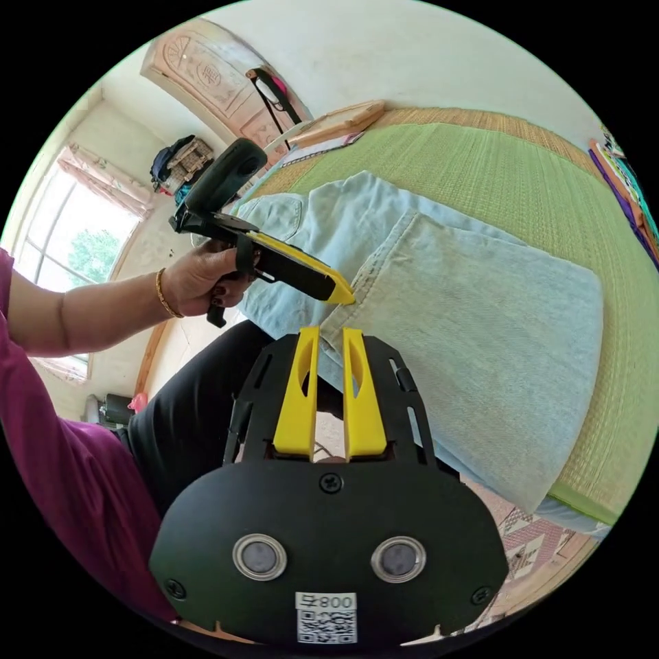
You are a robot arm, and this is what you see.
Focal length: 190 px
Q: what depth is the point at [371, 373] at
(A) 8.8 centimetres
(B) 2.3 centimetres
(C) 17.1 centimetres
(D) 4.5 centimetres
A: (A)
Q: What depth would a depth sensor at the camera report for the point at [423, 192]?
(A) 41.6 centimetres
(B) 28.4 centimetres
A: (B)
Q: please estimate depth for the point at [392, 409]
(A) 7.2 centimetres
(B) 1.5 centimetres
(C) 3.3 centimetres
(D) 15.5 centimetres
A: (A)
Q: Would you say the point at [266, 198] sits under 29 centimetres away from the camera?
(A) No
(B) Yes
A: (A)
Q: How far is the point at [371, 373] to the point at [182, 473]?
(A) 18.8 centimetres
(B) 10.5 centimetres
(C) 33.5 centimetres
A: (C)
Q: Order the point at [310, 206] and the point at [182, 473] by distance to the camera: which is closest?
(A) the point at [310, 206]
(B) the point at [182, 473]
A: (B)
